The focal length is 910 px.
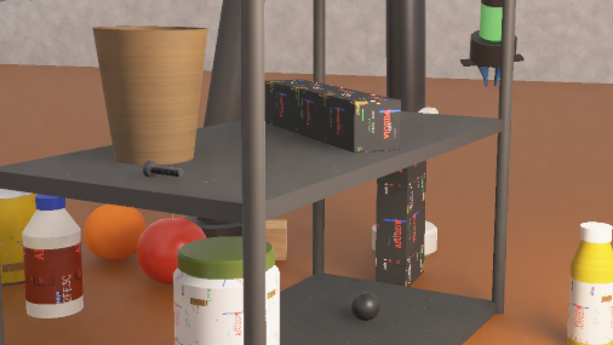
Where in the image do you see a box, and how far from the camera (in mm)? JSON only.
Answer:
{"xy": [334, 115], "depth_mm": 768}

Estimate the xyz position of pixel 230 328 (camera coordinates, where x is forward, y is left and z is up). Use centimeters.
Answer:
(70.7, 5.7, -11.9)

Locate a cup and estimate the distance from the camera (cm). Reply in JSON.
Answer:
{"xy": [152, 90], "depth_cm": 67.1}

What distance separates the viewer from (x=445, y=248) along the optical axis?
125.3cm

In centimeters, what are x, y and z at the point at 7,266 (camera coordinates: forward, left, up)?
(110.4, 34.7, -11.0)

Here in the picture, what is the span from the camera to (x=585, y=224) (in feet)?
2.84

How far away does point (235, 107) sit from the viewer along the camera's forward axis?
1.24 meters

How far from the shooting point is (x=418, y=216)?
110.2 centimetres

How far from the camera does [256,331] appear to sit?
1.853ft

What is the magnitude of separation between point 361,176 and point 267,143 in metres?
0.14

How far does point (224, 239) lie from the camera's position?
30.10 inches

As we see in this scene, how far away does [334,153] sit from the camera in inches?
29.18

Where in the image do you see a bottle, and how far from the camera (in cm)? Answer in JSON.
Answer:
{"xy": [593, 294], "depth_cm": 85.2}

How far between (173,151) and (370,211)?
814mm

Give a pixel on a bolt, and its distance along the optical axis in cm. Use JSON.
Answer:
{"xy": [154, 170], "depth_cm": 63.6}

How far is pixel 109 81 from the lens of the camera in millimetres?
680
